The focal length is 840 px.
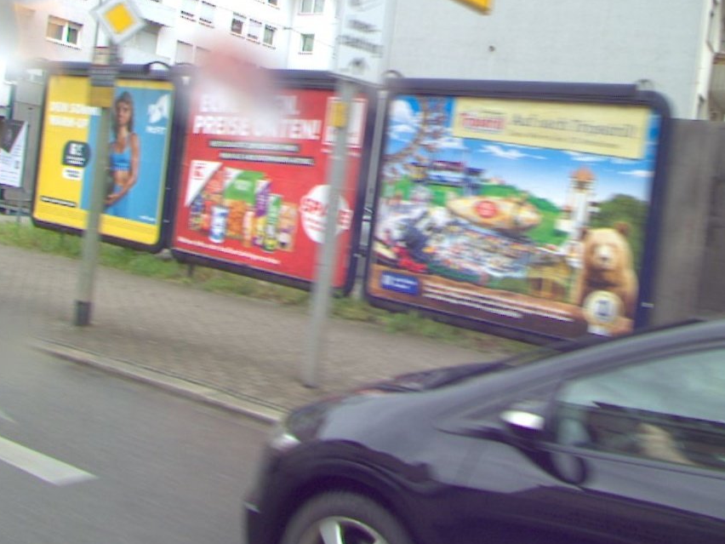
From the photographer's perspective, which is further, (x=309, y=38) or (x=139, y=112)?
(x=309, y=38)

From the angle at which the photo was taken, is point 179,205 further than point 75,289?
Yes

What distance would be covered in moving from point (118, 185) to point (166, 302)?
385cm

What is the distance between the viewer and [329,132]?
1142 centimetres

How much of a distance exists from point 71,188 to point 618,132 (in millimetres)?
10017

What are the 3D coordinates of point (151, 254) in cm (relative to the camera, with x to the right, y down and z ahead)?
(-335, -29, 1372)

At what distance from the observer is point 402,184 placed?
10647mm

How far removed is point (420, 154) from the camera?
34.3ft

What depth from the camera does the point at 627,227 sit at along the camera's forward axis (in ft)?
28.8

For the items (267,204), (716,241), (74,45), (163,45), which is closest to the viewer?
(716,241)

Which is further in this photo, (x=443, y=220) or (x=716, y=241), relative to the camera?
(x=443, y=220)

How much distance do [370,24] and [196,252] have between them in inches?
269

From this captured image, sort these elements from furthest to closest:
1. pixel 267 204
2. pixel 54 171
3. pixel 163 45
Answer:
pixel 163 45
pixel 54 171
pixel 267 204

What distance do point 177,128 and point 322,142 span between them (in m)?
3.02

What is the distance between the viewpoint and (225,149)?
1263 cm

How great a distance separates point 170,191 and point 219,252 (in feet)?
4.84

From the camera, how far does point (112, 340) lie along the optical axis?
27.8 feet

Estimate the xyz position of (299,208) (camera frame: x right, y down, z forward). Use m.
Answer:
(-0.87, -0.86, 11.74)

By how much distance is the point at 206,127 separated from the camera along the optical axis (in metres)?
12.9

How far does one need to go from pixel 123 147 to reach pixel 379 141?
17.6ft

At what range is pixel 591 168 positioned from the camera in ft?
29.7

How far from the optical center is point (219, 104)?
502 inches

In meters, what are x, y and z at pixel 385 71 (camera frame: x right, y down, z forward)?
(0.20, -1.65, 7.11)
